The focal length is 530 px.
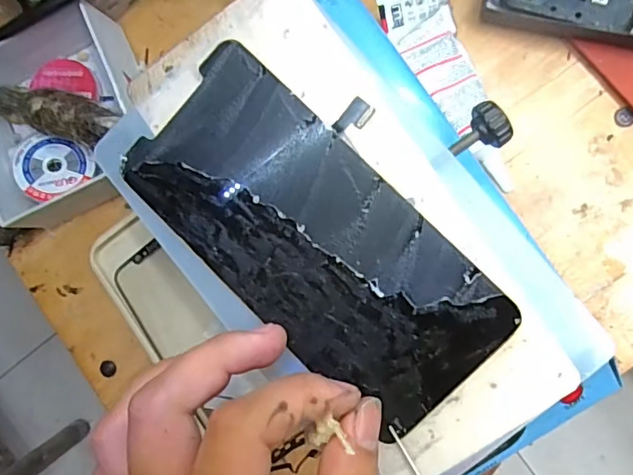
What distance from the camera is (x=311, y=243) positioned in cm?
19.8

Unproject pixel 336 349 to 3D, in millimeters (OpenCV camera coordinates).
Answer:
(7, 42, 198)

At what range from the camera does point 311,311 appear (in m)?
0.20

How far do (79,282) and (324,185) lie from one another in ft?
0.79

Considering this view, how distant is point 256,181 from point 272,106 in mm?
29

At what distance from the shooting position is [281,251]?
20.1 cm

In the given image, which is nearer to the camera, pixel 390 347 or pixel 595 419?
pixel 390 347

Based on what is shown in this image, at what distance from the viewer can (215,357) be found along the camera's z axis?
0.18 meters

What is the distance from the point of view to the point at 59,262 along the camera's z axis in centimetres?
36.3

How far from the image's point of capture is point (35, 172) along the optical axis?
0.33 meters

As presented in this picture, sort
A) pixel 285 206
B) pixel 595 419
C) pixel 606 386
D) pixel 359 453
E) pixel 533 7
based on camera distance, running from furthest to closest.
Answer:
pixel 595 419
pixel 533 7
pixel 606 386
pixel 285 206
pixel 359 453

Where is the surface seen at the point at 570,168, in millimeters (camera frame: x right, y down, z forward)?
(151, -41, 313)

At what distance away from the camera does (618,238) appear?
309mm

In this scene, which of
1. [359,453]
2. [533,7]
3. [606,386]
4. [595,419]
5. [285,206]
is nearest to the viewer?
[359,453]

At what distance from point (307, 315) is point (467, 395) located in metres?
0.07

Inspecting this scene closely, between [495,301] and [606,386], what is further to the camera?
[606,386]

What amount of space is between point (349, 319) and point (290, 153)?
2.58 inches

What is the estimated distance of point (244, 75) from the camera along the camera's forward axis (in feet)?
0.66

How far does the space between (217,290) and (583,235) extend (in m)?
0.23

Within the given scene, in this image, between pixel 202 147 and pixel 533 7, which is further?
pixel 533 7

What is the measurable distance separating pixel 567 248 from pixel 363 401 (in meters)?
0.19

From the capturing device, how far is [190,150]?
206mm

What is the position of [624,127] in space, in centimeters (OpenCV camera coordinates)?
(18.0, -6.4, 30.6)
